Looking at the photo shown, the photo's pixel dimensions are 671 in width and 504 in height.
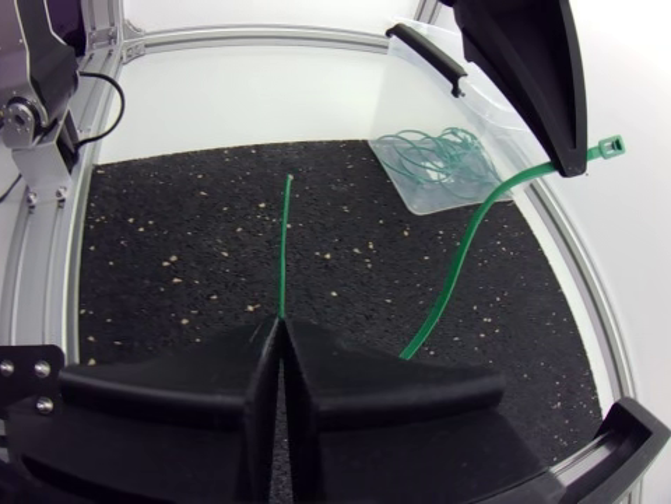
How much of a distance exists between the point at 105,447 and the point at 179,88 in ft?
1.697

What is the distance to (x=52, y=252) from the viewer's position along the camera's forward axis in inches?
8.09

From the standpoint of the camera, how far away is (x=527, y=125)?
3.97 inches

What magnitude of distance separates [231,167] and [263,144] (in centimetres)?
5.7

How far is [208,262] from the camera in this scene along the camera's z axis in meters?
0.272

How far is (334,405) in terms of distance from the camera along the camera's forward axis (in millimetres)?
38

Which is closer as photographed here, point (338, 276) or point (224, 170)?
point (338, 276)

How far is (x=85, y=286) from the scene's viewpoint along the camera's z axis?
22.1 cm

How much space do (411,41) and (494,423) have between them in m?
0.312

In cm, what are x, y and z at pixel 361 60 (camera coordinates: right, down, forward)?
(7.1, -41.6, 60.9)

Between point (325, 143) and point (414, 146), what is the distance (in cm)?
12.5

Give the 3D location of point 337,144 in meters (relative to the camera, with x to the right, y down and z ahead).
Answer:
(0.005, -0.140, 0.404)

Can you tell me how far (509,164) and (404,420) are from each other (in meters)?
0.384

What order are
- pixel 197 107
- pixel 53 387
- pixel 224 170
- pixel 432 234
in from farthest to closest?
pixel 197 107 > pixel 432 234 > pixel 224 170 > pixel 53 387

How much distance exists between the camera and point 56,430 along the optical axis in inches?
0.99

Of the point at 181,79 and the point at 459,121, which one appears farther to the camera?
the point at 181,79

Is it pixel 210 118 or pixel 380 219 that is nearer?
pixel 380 219

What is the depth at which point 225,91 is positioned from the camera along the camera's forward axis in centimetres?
42.6

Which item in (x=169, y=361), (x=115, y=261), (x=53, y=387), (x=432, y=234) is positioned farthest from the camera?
(x=432, y=234)

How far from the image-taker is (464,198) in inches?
15.26

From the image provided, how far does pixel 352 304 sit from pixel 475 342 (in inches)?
5.70

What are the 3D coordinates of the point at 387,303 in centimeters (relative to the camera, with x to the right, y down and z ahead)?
(5.1, 4.9, 30.2)

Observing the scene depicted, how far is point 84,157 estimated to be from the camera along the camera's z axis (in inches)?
10.43
